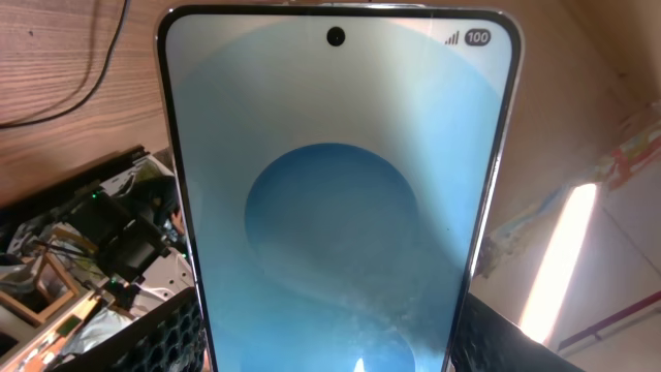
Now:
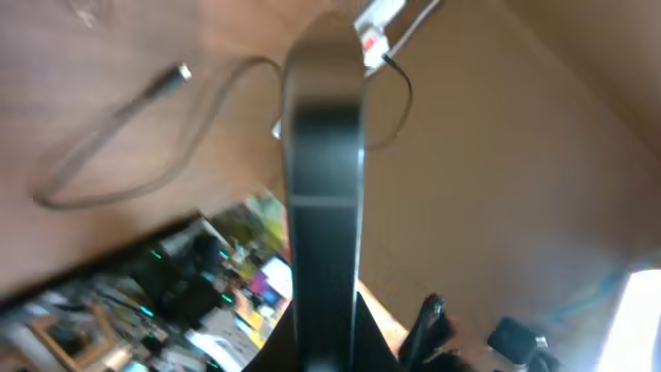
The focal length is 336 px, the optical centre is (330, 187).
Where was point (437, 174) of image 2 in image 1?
hidden
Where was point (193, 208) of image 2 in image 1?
[135, 145]
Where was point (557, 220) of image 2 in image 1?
[514, 140]
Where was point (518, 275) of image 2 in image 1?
hidden
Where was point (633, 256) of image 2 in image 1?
[579, 171]
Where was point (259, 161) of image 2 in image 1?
hidden
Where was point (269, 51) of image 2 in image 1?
out of view
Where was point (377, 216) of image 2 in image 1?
hidden
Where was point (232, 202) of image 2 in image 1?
hidden
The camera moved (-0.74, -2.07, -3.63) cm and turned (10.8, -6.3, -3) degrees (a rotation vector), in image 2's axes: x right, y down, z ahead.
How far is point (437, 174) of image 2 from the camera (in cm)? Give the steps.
Same point in image 1: hidden, so can't triangulate
Estimated depth ~ 88.3 cm
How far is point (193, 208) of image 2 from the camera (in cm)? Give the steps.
Same point in image 1: (135, 145)
Lens distortion: small
With the camera's turn undone = (135, 145) rotated by (-10.8, 6.3, 3) degrees = (184, 201)
Shift in x = 184 - 193 = -9 px, too small to triangulate
Estimated depth ~ 60.7 cm
